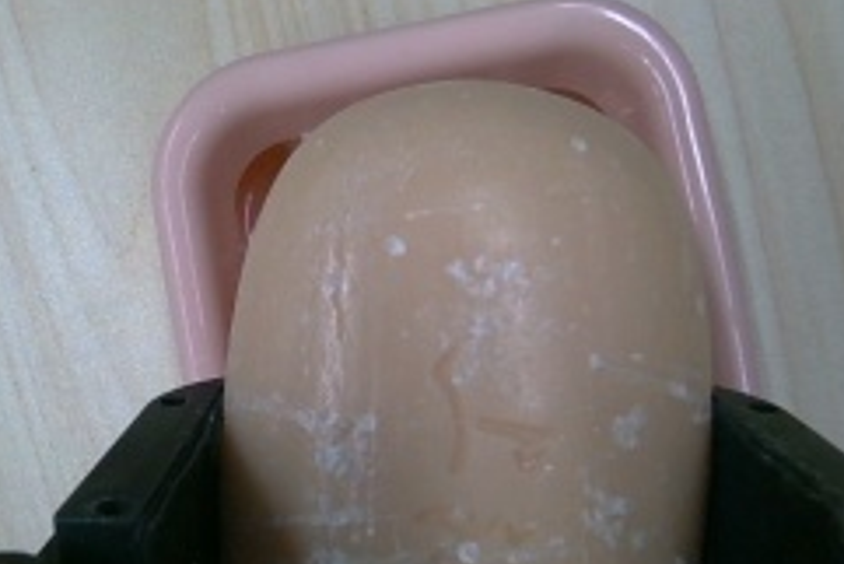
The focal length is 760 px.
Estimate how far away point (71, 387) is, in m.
0.152
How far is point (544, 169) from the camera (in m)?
0.073
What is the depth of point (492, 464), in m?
0.069
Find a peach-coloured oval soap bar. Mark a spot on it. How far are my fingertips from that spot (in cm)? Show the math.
Where the fingertips would meet: pixel (440, 418), depth ≈ 11.2 cm
Peach-coloured oval soap bar: pixel (467, 436), depth ≈ 6.9 cm
Ahead = object depth − fingertip depth = 6.9 − 11.2 = -4.3 cm
Right of the fingertips ≈ -0.1 cm
Down from the fingertips ≈ -0.1 cm
Total distance = √(ahead² + right² + down²) = √((-4.3)² + (-0.1)² + (-0.1)²) = 4.3 cm
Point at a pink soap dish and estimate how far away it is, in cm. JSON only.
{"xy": [579, 47], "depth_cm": 11.6}
